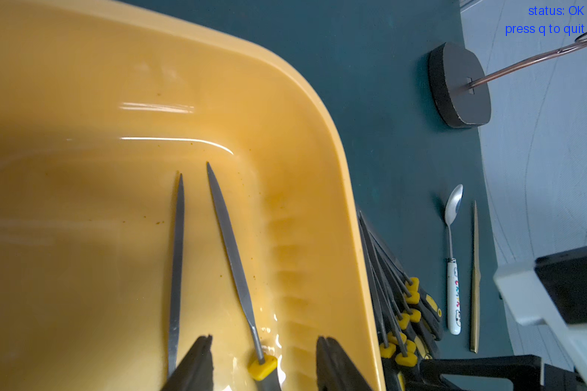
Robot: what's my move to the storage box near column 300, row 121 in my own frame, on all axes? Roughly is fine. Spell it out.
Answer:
right two centimetres, up seven centimetres and forward six centimetres
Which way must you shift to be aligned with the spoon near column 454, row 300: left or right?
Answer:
right
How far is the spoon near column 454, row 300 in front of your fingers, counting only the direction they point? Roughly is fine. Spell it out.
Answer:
seventeen centimetres
